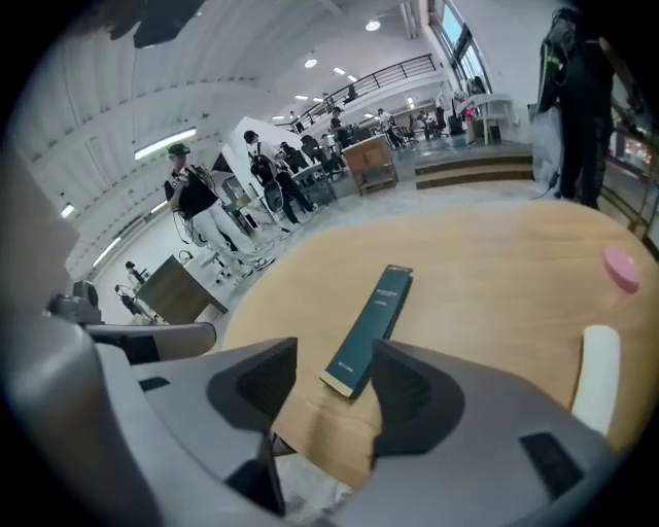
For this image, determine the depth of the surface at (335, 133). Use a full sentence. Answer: The picture puts the surface at (335, 133) at a depth of 3023 mm.
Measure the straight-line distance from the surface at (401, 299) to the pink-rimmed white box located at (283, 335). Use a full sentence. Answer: I can't tell, because I don't see any pink-rimmed white box.
